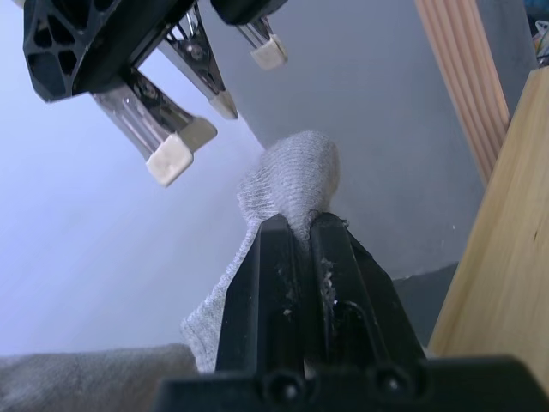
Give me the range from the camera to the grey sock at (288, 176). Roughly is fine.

I'd estimate 10 cm.

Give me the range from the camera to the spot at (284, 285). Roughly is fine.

I'd estimate 7 cm.

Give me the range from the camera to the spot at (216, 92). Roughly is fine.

I'd estimate 18 cm.

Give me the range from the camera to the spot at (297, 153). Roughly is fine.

I'd estimate 11 cm.

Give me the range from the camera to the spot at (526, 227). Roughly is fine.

I'd estimate 24 cm.

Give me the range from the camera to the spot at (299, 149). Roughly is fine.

I'd estimate 11 cm.

